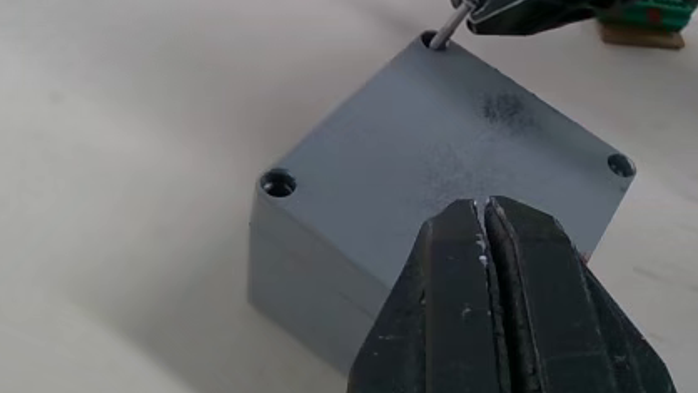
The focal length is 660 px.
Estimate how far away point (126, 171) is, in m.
0.203
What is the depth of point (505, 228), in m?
0.081
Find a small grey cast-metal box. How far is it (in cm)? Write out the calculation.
Position in the image: (440, 127)
Edges: (293, 333), (546, 105)
Size in pixels = sqrt((546 - 293)**2 + (333 - 105)**2) = 341 px
Physical size ~ 9.5 cm
Distance from the camera = focal length * physical size / size in pixels = 660 * 9.5 / 341 = 18.4 cm
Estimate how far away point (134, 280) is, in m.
0.183
